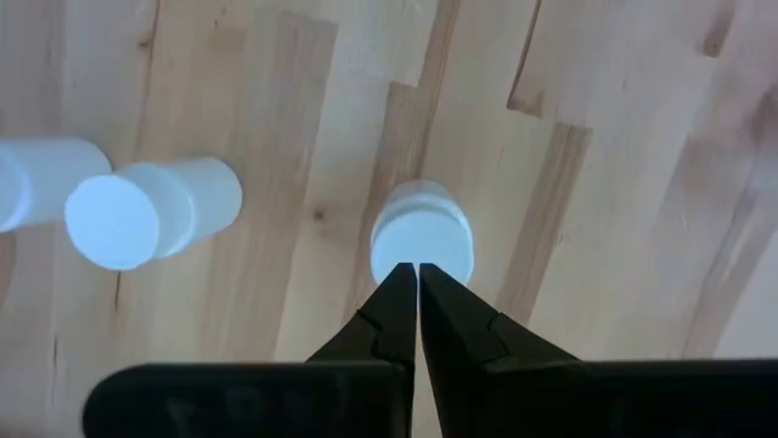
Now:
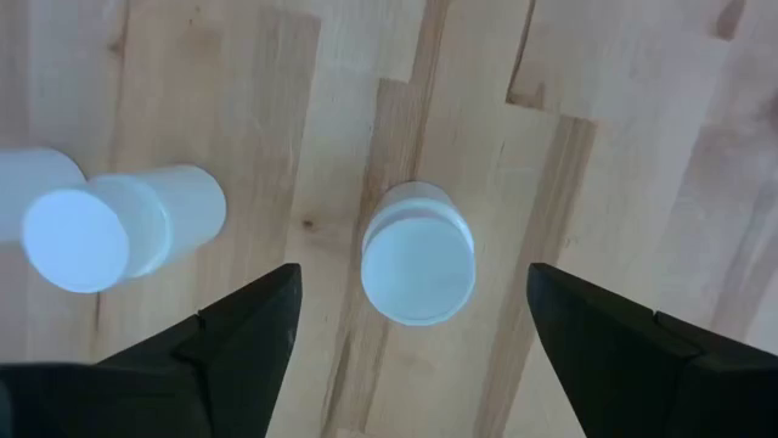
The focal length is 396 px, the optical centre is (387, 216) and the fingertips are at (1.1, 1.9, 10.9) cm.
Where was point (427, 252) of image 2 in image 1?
[431, 242]
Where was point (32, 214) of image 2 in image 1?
[77, 198]
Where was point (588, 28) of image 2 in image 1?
[586, 42]
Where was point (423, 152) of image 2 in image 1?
[429, 152]
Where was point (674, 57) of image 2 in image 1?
[664, 72]
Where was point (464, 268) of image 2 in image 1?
[464, 258]
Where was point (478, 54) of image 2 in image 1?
[482, 62]
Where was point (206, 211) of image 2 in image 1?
[224, 200]
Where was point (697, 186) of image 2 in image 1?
[682, 193]
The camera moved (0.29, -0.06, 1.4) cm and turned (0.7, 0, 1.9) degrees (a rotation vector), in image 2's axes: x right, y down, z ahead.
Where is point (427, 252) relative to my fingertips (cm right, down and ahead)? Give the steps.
In image 1: (431, 242)
Lens distortion: small
With the camera's turn undone = (431, 242) rotated by (-0.7, 0, -1.9) degrees = (432, 245)
Shift in y = 245 - 252 = -7 px, too small to triangulate
Estimated depth ≈ 11.8 cm
Right of the camera = (x - centre x) × depth / focal length = (427 - 387) × 11.8 / 396 = 1.2 cm
Down from the camera = (y - centre y) × depth / focal length = (252 - 216) × 11.8 / 396 = 1.1 cm
Offset = (right, down, depth) - fingertips = (1.2, 1.1, 11.8) - (1.1, 1.9, 10.9) = (0.1, -0.8, 0.9) cm
Would the fingertips close on that exact spot? maybe
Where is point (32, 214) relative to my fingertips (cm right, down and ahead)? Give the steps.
In image 1: (77, 198)
Lens distortion: small
With the camera's turn undone = (77, 198) rotated by (-0.7, 0, -1.9) degrees = (77, 213)
Shift in x = 77 - 32 = 45 px
Pixels from centre = 77 - 387 = -310 px
Depth = (focal length × move right - pixels from centre × move ahead) / shift = (396 × 0.29 - (-310) × 1.4) / 45 = (114.84 - (-434)) / 45 = 548.84 / 45 = 12.2 cm
Right of the camera ≈ -11.1 cm
Down from the camera ≈ 0.0 cm
Offset = (right, down, depth) - fingertips = (-11.1, 0.0, 12.2) - (1.1, 1.9, 10.9) = (-12.2, -1.9, 1.3) cm
Would the fingertips close on that exact spot? no
